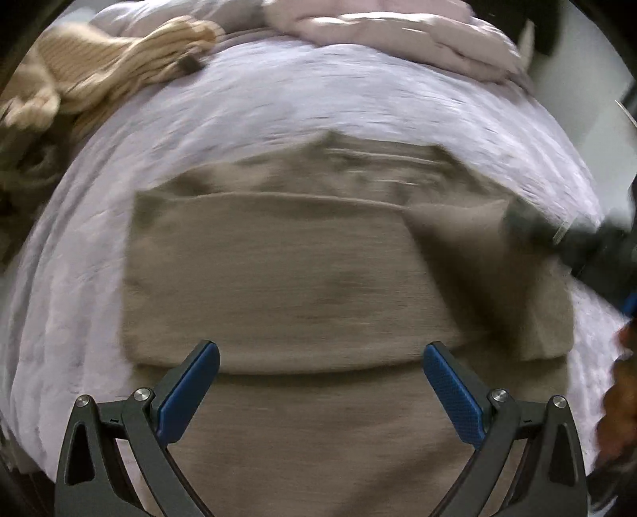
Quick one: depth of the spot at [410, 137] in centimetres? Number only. 23.3
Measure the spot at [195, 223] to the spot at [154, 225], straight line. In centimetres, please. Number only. 4.5
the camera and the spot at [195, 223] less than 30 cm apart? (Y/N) Y
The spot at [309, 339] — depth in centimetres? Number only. 15.5
